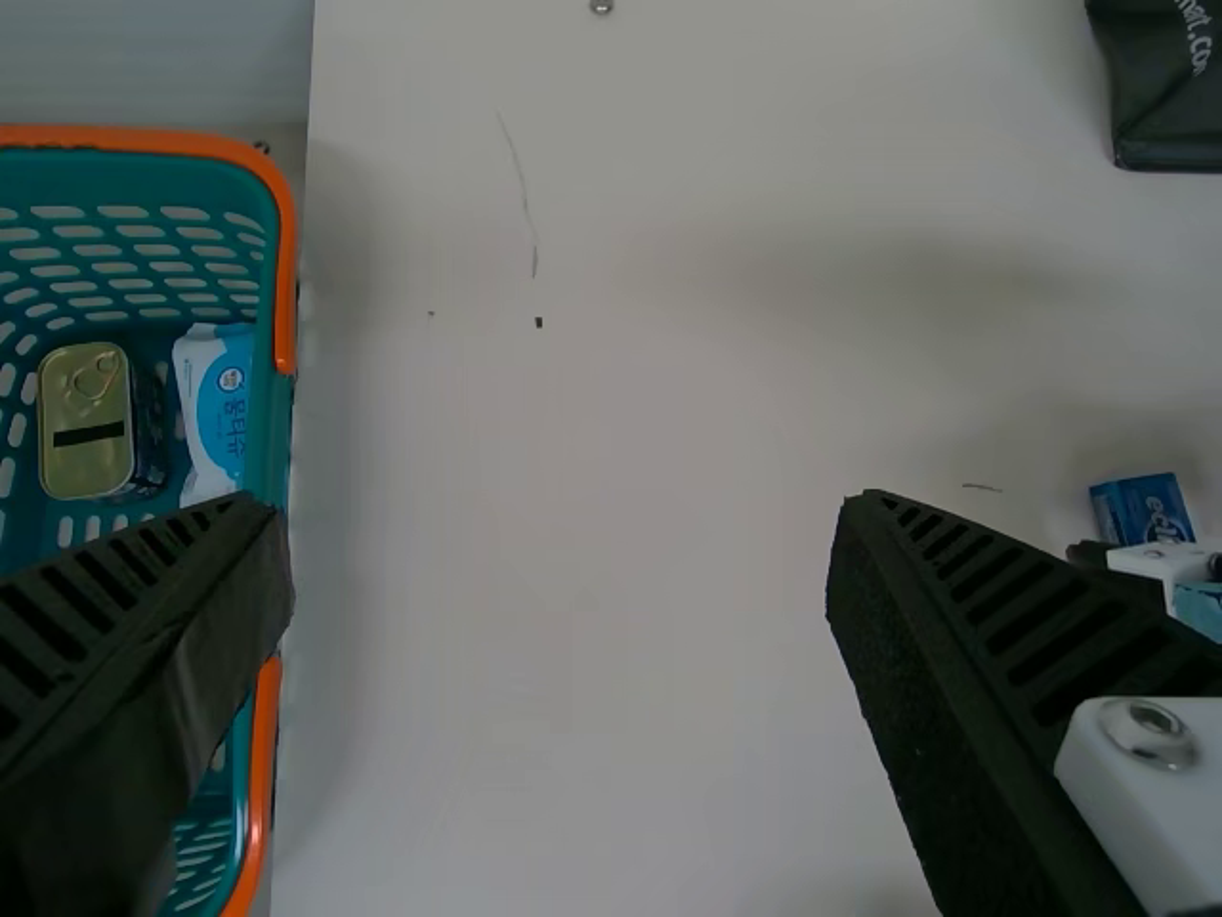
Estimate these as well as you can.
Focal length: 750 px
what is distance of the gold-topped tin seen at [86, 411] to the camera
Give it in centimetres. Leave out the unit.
46.9
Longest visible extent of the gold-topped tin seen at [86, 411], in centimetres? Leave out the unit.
10.2
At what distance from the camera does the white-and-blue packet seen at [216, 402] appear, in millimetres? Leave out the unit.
473
